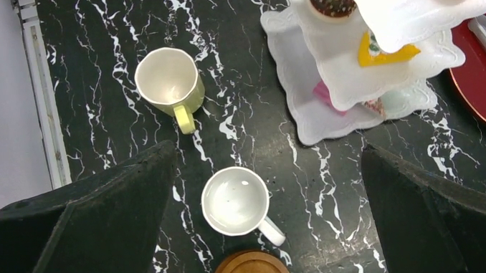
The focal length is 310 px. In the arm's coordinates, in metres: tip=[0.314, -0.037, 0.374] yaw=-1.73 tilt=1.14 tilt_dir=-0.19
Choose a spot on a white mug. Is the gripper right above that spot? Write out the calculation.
White mug: at (234, 192)
Going straight down, the gripper lands at: (256, 175)
Offset right in the picture ≈ -0.030 m
Offset up in the picture ≈ -0.021 m
Picture right, in the arm's axes = (cos(yaw), sin(yaw)) = (cos(-1.73), sin(-1.73)) = (-0.159, -0.987)
Picture up, in the arm's axes = (-sin(yaw), cos(yaw)) = (0.987, -0.159)
Move = offset right · picture right + offset up · picture up = -0.030 · (-0.159, -0.987) + (-0.021) · (0.987, -0.159) = (-0.016, 0.033) m
Goal = tip + move = (0.314, -0.037) + (-0.016, 0.033) = (0.298, -0.004) m
Length of the move = √((-0.016)² + 0.033²) = 0.037 m
Lined up (within 0.02 m)? 0.037 ≥ 0.02, so no
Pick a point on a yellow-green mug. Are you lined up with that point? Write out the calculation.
Yellow-green mug: at (167, 77)
Going straight down, the gripper lands at: (256, 175)
Offset right in the picture ≈ -0.131 m
Offset up in the picture ≈ 0.140 m
Picture right, in the arm's axes = (cos(yaw), sin(yaw)) = (cos(-1.73), sin(-1.73)) = (-0.159, -0.987)
Picture up, in the arm's axes = (-sin(yaw), cos(yaw)) = (0.987, -0.159)
Move = offset right · picture right + offset up · picture up = -0.131 · (-0.159, -0.987) + 0.140 · (0.987, -0.159) = (0.159, 0.107) m
Goal = tip + move = (0.314, -0.037) + (0.159, 0.107) = (0.473, 0.070) m
Length of the move = √(0.159² + 0.107²) = 0.192 m
Lined up (within 0.02 m)? 0.192 ≥ 0.02, so no
